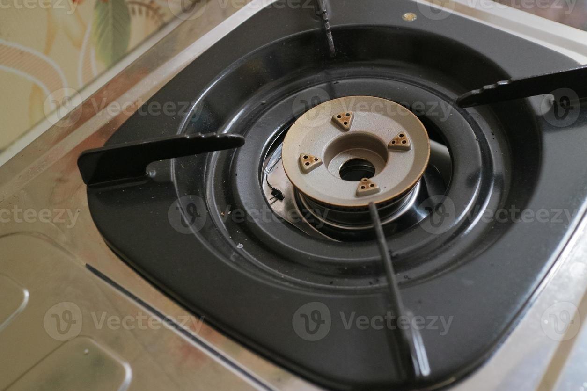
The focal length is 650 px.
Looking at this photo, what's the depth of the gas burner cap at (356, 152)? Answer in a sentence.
Relative to the camera, the gas burner cap at (356, 152) sits at a depth of 450 mm.
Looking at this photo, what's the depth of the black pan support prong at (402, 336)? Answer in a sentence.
Relative to the camera, the black pan support prong at (402, 336) sits at a depth of 316 mm.
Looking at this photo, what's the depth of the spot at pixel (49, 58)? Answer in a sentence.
Relative to the camera, the spot at pixel (49, 58) sits at a depth of 448 mm.
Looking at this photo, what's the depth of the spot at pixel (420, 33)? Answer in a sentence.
Relative to the camera, the spot at pixel (420, 33) sits at a depth of 456 mm.
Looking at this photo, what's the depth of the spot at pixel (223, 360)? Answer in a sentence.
Relative to the camera, the spot at pixel (223, 360) sits at a depth of 335 mm.
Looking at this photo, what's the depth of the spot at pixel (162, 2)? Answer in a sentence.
Relative to the camera, the spot at pixel (162, 2) sits at a depth of 504 mm.
